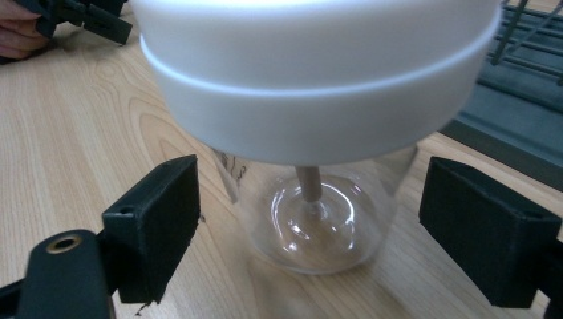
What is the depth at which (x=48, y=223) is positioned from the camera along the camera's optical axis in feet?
0.529

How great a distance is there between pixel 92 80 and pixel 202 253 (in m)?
0.223

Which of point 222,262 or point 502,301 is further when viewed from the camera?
point 222,262

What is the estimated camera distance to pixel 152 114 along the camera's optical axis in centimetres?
22.0

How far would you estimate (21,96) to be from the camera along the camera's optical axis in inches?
10.26

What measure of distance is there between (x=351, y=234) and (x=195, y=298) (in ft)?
0.248

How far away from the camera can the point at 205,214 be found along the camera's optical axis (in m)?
0.155

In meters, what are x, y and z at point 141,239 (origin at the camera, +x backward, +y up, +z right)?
(-0.063, -0.017, -0.030)

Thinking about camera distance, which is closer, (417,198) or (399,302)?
(399,302)

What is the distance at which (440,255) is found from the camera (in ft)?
0.416

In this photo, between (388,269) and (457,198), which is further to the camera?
(388,269)

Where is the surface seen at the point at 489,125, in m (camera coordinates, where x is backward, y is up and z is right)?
(-0.156, 0.019, 0.114)

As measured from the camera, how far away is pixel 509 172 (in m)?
0.152

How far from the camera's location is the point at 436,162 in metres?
0.087

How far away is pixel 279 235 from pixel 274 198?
21 mm

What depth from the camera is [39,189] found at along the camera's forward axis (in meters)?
0.180

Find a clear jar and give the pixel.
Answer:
[312,219]

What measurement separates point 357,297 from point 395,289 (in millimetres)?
16
